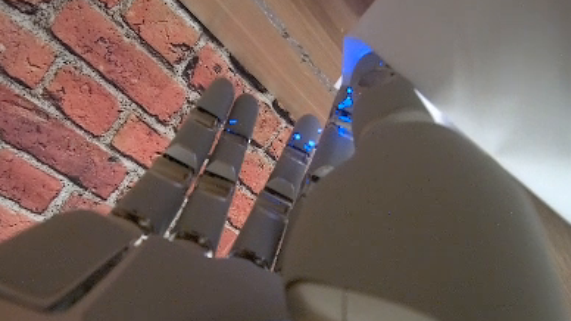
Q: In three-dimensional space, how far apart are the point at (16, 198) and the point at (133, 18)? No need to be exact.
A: 28 cm
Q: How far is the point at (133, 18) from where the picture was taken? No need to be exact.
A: 43 cm
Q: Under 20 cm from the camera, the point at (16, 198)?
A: no
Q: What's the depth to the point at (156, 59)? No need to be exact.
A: 46 cm
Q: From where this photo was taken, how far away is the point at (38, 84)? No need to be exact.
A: 41 cm
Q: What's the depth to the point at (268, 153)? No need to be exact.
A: 57 cm
